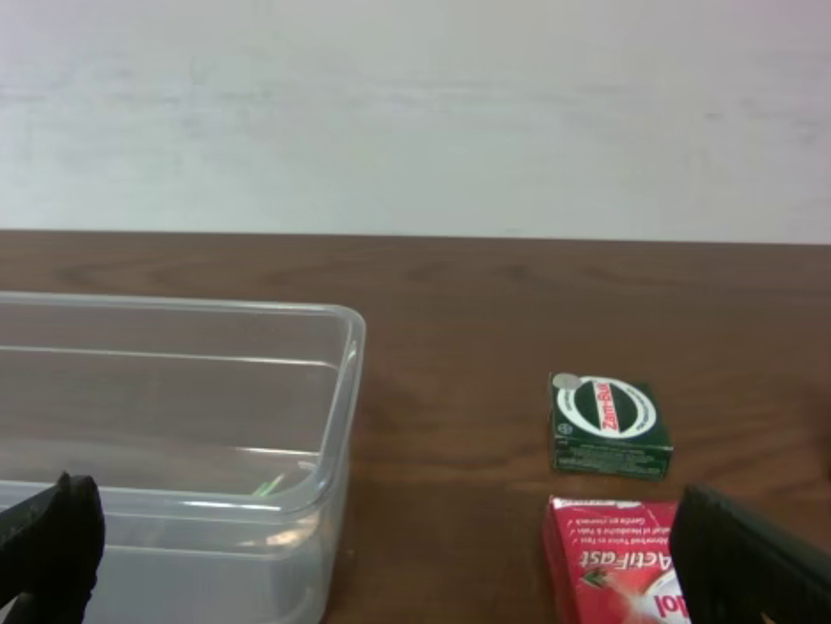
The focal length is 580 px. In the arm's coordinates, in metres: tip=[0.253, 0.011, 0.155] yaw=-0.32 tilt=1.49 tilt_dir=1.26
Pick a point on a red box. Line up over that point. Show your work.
Red box: at (617, 592)
Where the gripper would land: below the picture
Offset right in the picture ≈ 0.084 m
Offset up in the picture ≈ 0.077 m
Picture right, in the arm's axes = (cos(yaw), sin(yaw)) = (cos(-0.32), sin(-0.32)) = (0.949, -0.315)
Picture up, in the arm's axes = (-sin(yaw), cos(yaw)) = (0.315, 0.949)
Move = offset right * picture right + offset up * picture up = 0.084 * (0.949, -0.315) + 0.077 * (0.315, 0.949) = (0.104, 0.047) m
New position = tip + move = (0.253, 0.011) + (0.104, 0.047) = (0.357, 0.058) m
Length of the move = sqrt(0.104^2 + 0.047^2) = 0.114 m
Already lined up (within 0.02 m)? 0.114 >= 0.02, so no
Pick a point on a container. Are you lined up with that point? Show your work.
Container: at (176, 397)
Where the gripper would land: below the picture
Offset right in the picture ≈ -0.126 m
Offset up in the picture ≈ 0.193 m
Picture right, in the arm's axes = (cos(yaw), sin(yaw)) = (cos(-0.32), sin(-0.32)) = (0.949, -0.315)
Picture up, in the arm's axes = (-sin(yaw), cos(yaw)) = (0.315, 0.949)
Move = offset right * picture right + offset up * picture up = -0.126 * (0.949, -0.315) + 0.193 * (0.315, 0.949) = (-0.059, 0.223) m
New position = tip + move = (0.253, 0.011) + (-0.059, 0.223) = (0.194, 0.234) m
Length of the move = sqrt((-0.059)^2 + 0.223^2) = 0.231 m
Lined up (within 0.02 m)? 0.231 >= 0.02, so no
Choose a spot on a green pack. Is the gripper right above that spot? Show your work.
Green pack: at (610, 433)
Where the gripper would land: below the picture
Offset right in the picture ≈ 0.115 m
Offset up in the picture ≈ 0.179 m
Picture right, in the arm's axes = (cos(yaw), sin(yaw)) = (cos(-0.32), sin(-0.32)) = (0.949, -0.315)
Picture up, in the arm's axes = (-sin(yaw), cos(yaw)) = (0.315, 0.949)
Move = offset right * picture right + offset up * picture up = 0.115 * (0.949, -0.315) + 0.179 * (0.315, 0.949) = (0.166, 0.134) m
New position = tip + move = (0.253, 0.011) + (0.166, 0.134) = (0.419, 0.145) m
Length of the move = sqrt(0.166^2 + 0.134^2) = 0.213 m
Lined up (within 0.02 m)? 0.213 >= 0.02, so no
